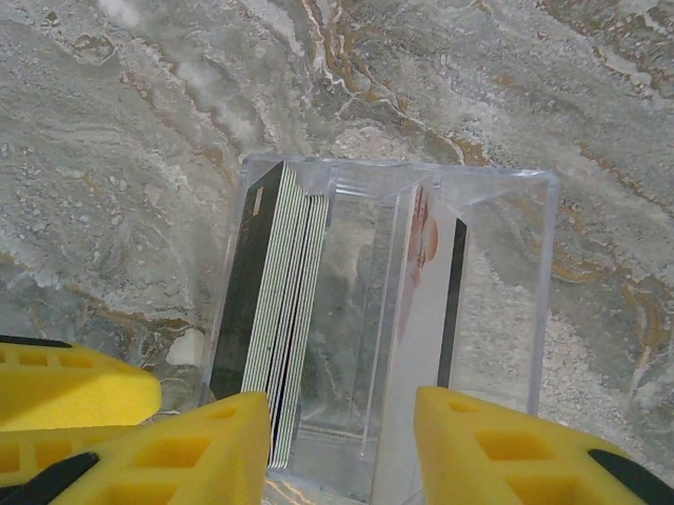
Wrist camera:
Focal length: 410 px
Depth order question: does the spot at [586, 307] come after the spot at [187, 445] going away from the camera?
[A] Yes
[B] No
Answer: [A]
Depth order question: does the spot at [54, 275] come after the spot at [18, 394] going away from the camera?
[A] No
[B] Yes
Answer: [B]
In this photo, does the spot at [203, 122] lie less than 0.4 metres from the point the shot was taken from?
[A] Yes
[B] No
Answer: [A]
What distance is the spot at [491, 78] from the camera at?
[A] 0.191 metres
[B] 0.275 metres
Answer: [A]
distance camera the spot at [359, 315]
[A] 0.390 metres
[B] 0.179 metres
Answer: [B]
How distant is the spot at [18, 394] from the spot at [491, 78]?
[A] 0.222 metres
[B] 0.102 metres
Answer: [A]
